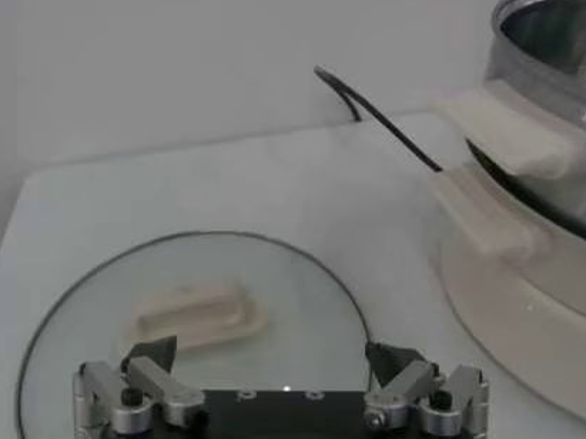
(1) Quick check: how far is the point at <184, 294> from the point at <59, 24>? (Unit: cm)
Solution: 35.1
(2) 20cm — is the point at <330, 376> closer than that to the camera? Write 1 for yes and 0 for no.
Solution: 0
(3) Which of the point at <184, 294> and the point at <372, 120> is at the front, depth-wise?
Solution: point at <184, 294>
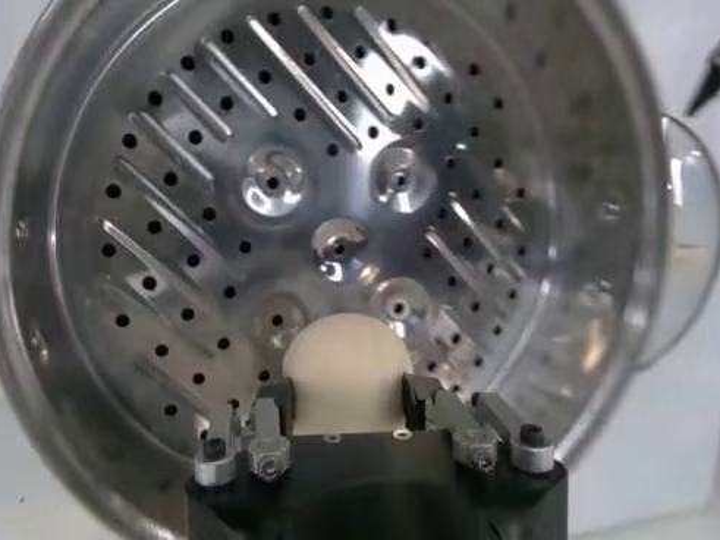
(4) Quick check: how far is the point at <537, 504> from the point at <122, 24>? (Unit: cm)
Solution: 22.2
(5) 20cm — is the point at <18, 496> closer than that to the camera? Write 1 for yes and 0 for no.
Solution: 0
(6) Which of the point at <537, 504> and the point at <700, 94> is at the front, depth-wise?
Solution: point at <537, 504>
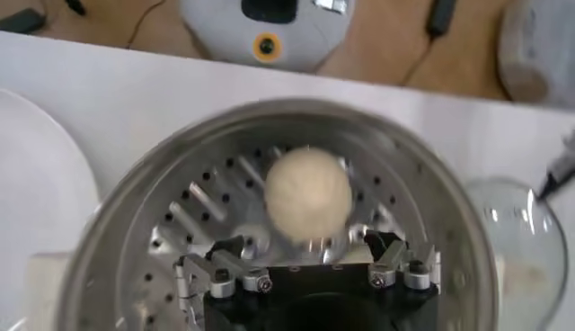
(7) Quick check: how far is the point at <482, 140> from the point at <67, 159>? (Unit: cm)
Solution: 57.2
(8) 20cm — is the point at <378, 148> closer than that to the camera? Write 1 for yes and 0 for no.
Solution: 0
(9) Which of the point at <334, 140> and the point at <425, 48> is at the front, depth-wise?
Solution: point at <334, 140>
